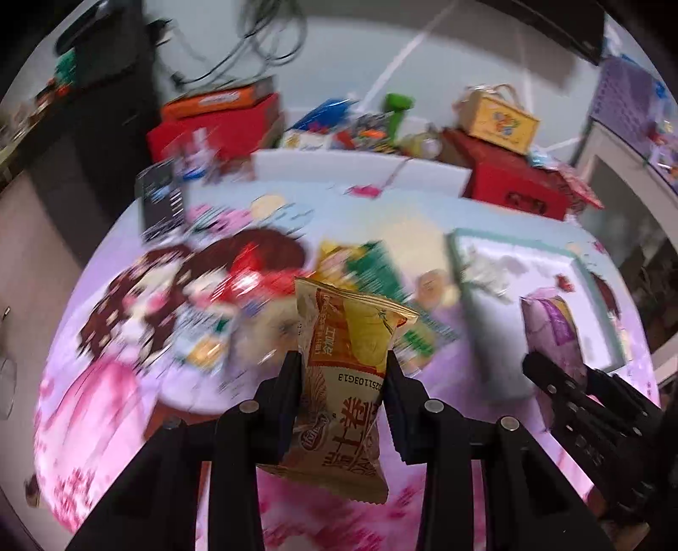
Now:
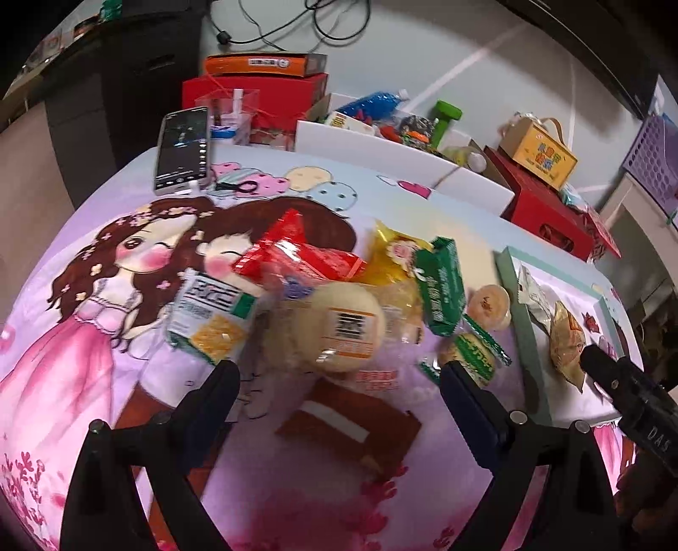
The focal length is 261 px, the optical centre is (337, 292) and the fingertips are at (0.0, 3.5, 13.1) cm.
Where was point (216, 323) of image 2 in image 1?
[205, 342]
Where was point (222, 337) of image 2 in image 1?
[209, 352]
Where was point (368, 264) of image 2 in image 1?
[315, 274]
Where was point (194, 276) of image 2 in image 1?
[188, 308]
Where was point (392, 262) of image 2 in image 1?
[330, 271]
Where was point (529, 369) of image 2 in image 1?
[478, 341]
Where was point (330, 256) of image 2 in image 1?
[284, 274]
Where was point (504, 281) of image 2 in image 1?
[456, 260]
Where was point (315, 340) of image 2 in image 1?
[266, 344]
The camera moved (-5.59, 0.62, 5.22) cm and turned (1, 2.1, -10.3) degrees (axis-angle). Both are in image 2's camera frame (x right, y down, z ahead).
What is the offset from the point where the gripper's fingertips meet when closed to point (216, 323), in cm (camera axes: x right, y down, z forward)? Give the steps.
Same point in image 1: (205, 342)
Lens distortion: too large to triangulate
Depth by eye ~ 15.2 cm
Right of the camera ~ -7.7 cm
Down from the camera ~ 2.0 cm
Offset = (right, down, depth) - fingertips = (-7.7, 2.0, 15.2) - (0.0, 3.5, 13.1) = (-7.7, -1.5, 2.1) cm
Between the fingers? no
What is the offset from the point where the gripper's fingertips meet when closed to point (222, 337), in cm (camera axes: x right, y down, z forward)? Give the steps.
Same point in image 1: (209, 352)
Lens distortion: too large to triangulate
Depth by eye ~ 14.9 cm
Right of the camera ~ -7.2 cm
Down from the camera ~ 2.8 cm
Offset = (right, down, depth) - fingertips = (-7.2, 2.8, 14.9) - (0.0, 3.5, 13.1) = (-7.2, -0.7, 1.8) cm
Between the fingers? no
